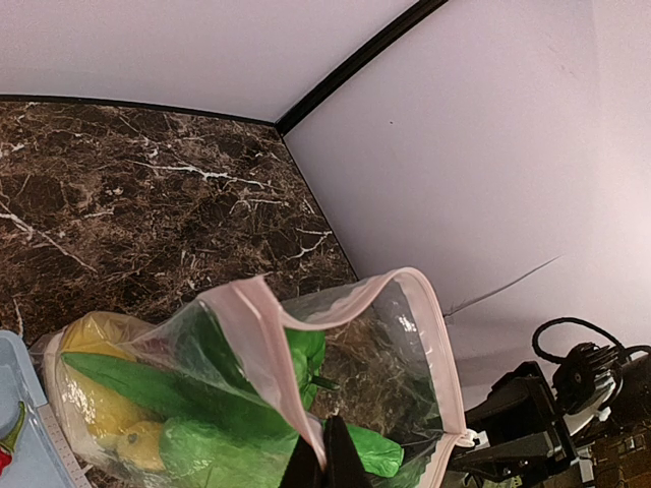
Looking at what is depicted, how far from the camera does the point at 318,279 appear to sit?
2.144 feet

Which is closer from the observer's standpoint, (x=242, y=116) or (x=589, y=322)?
(x=589, y=322)

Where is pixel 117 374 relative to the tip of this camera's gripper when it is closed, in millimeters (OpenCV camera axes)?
(-133, 31, 100)

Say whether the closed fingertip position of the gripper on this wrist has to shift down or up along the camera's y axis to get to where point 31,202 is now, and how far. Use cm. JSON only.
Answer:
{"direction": "up", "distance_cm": 10.4}

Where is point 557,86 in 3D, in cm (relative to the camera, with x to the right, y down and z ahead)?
(47.4, -31.1, 52.3)

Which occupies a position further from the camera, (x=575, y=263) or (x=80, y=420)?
(x=575, y=263)

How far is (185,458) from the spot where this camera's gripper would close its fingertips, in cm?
10.8

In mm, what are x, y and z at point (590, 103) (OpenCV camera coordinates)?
(530, -275, 491)

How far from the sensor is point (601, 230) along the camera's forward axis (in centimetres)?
51.7

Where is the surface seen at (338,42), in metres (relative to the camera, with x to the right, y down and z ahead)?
(0.046, -0.436, 0.663)

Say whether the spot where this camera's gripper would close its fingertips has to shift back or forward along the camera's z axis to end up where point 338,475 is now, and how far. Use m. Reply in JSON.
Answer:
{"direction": "back", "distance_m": 0.030}

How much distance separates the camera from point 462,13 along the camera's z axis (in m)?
0.60

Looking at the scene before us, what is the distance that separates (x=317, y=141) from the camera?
2.769 ft

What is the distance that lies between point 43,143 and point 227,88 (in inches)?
15.05

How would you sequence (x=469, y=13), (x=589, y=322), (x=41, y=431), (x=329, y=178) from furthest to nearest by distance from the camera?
(x=329, y=178), (x=469, y=13), (x=589, y=322), (x=41, y=431)

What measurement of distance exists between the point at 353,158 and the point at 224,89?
1.092 feet

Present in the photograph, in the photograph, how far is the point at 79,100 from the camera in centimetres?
42.2

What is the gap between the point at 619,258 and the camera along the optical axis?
500 millimetres

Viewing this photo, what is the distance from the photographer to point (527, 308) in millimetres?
622

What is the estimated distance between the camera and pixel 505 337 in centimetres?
65.4

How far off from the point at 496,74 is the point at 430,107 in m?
0.16

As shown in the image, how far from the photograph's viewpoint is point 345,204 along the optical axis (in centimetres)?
82.4

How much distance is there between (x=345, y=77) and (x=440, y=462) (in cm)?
79.4

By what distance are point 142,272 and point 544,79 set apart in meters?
0.77

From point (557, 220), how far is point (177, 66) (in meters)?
0.75

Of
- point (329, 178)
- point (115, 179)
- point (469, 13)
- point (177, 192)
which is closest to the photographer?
point (115, 179)

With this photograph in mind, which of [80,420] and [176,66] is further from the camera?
[176,66]
